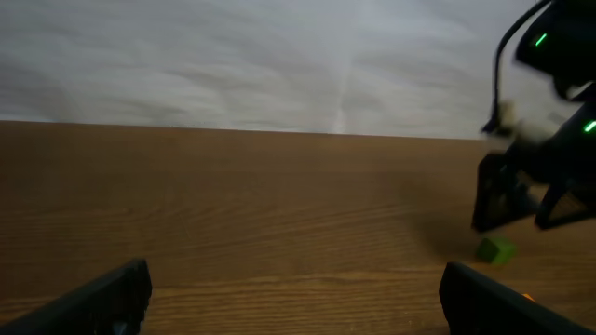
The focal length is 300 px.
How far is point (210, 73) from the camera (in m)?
0.581
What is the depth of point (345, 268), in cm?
33.9
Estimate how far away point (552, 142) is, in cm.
28.5
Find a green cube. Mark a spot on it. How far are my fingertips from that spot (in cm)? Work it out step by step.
Where the fingertips would meet: at (292, 280), depth ~ 9.6 cm
Green cube: at (495, 251), depth ~ 37.1 cm
Forward = object depth - fingertip depth = 37.1 - 9.6 = 27.5 cm
Right of the fingertips ~ 25.4 cm
Down from the fingertips ~ 6.8 cm
Straight-line distance = sqrt(forward**2 + right**2 + down**2) = sqrt(27.5**2 + 25.4**2 + 6.8**2) = 38.0 cm
